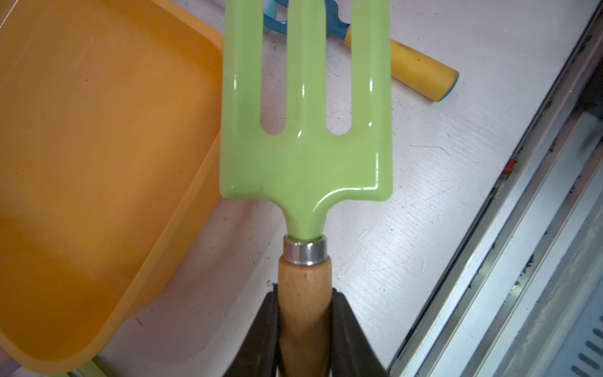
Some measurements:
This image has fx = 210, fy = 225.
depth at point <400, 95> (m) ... 0.198
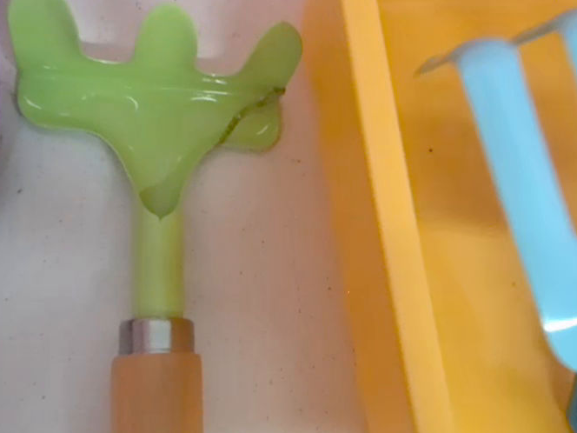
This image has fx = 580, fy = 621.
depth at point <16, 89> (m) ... 0.169
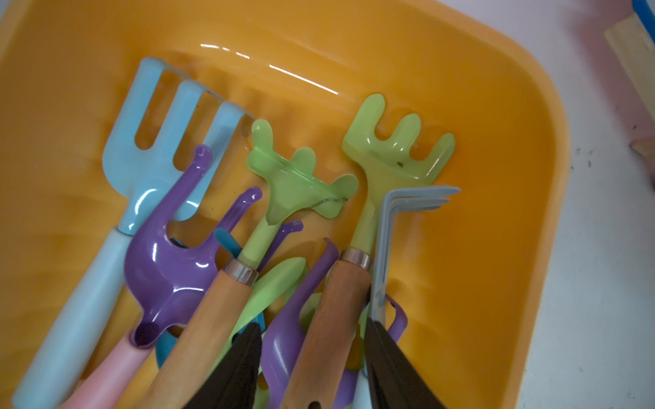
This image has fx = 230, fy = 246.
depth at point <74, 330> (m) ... 0.130
